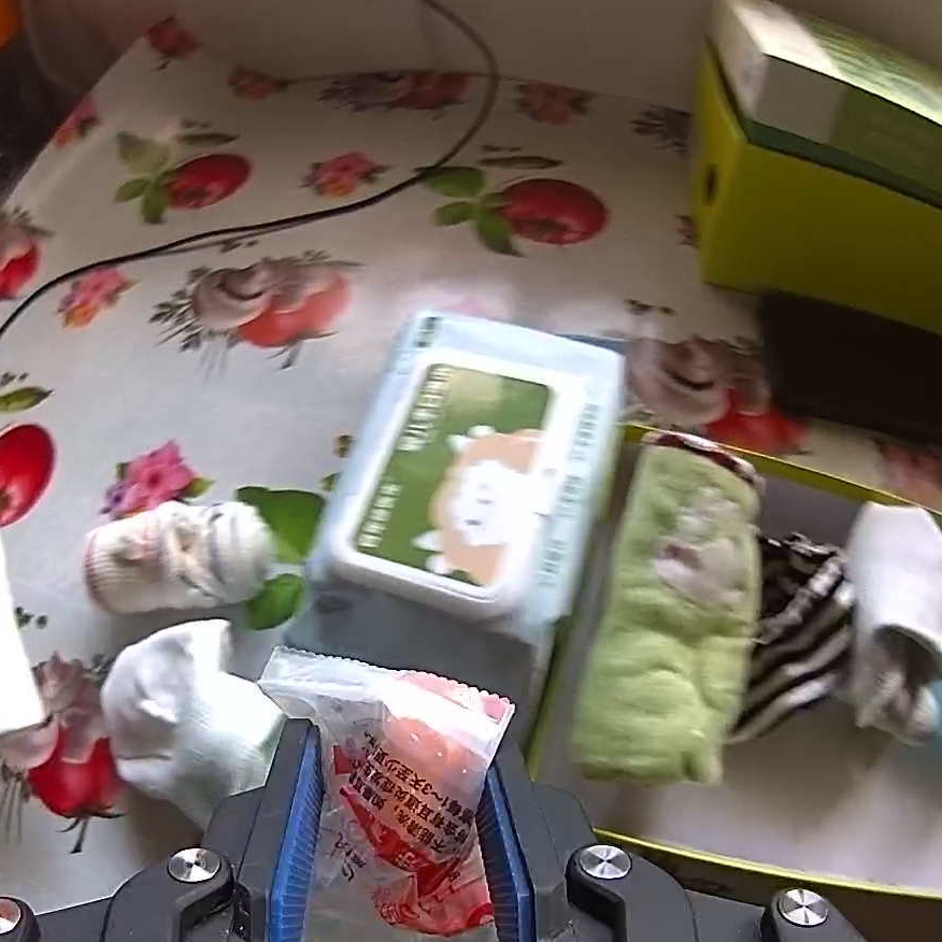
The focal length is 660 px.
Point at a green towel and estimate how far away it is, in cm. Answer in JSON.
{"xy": [669, 658], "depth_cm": 19.2}
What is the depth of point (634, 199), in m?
0.34
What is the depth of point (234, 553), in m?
0.25
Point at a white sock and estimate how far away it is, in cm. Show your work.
Position in the image: (173, 556)
Edge pixels: (173, 502), (180, 608)
Size in pixels = sqrt((180 - 173)^2 + (608 - 502)^2) = 106 px
Actual size: about 4.3 cm
Depth = focal length * actual size / size in pixels = 660 * 4.3 / 106 = 26.8 cm
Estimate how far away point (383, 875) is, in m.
0.11
